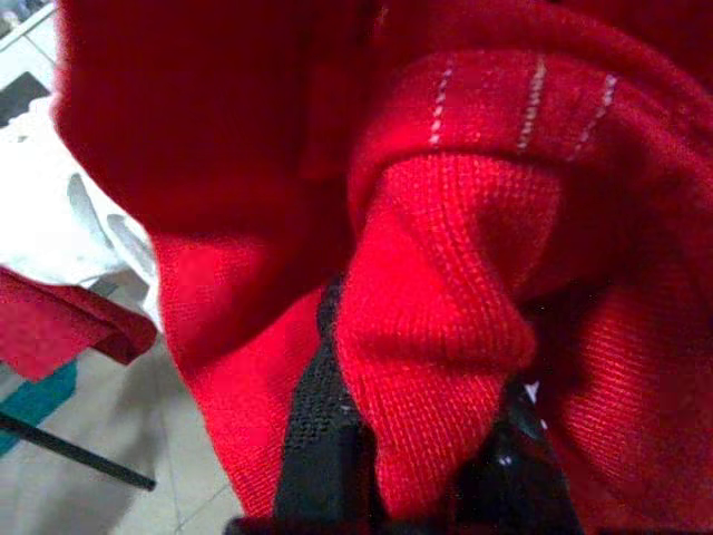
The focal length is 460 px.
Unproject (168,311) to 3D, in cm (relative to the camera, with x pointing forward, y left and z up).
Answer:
(9.8, 4.2, -0.8)

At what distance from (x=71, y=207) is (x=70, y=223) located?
0.50 inches

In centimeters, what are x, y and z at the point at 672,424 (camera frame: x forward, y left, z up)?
(7.0, -4.9, -2.3)

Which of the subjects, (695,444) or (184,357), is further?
(184,357)

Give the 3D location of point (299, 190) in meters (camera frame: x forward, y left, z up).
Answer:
(0.083, 0.011, 0.016)

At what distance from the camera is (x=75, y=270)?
0.360 meters

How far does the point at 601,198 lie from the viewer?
2.22 inches

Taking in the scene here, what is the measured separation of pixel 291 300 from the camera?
10.3 centimetres

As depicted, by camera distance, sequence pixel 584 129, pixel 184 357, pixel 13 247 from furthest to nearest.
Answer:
1. pixel 13 247
2. pixel 184 357
3. pixel 584 129

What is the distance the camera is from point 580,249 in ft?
0.200

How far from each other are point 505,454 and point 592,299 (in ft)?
0.090

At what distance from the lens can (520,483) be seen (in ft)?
0.178

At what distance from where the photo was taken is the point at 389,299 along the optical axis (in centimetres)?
5.3

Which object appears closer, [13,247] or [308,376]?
[308,376]

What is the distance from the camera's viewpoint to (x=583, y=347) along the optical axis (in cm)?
7.1

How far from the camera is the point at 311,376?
67 millimetres

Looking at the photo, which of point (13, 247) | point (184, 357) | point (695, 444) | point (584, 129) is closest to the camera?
point (584, 129)

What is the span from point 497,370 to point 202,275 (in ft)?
0.211

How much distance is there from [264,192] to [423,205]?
0.037 m

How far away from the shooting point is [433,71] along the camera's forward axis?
0.175 ft

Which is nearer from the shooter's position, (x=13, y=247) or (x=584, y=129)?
(x=584, y=129)

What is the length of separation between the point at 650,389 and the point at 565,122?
1.74 inches

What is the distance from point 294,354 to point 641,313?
6.7 centimetres
